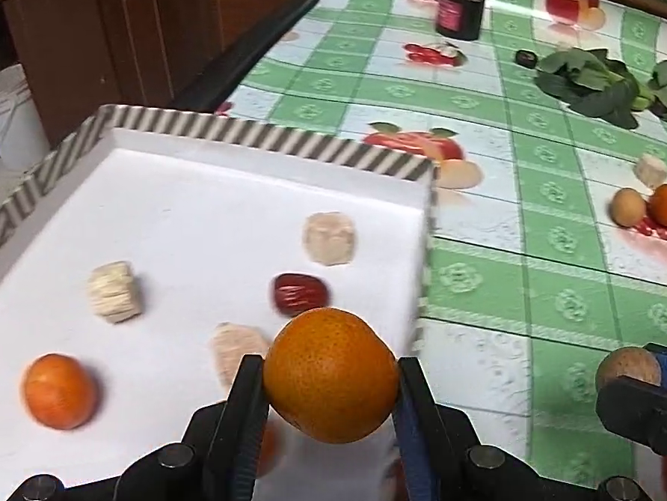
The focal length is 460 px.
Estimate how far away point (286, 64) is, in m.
0.422
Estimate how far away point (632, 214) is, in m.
0.267
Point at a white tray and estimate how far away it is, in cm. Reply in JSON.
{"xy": [203, 200], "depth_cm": 27.1}
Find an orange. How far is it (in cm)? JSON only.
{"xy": [331, 379], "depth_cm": 10.3}
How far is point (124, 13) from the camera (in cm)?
116.6
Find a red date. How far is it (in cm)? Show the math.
Pixel: (294, 290)
Edge pixels: (272, 295), (329, 295)
Size in pixels = 329 - 272 = 57 px
Actual size ≈ 2.6 cm
Depth = focal length · actual size / size in pixels = 460 · 2.6 / 57 = 21.0 cm
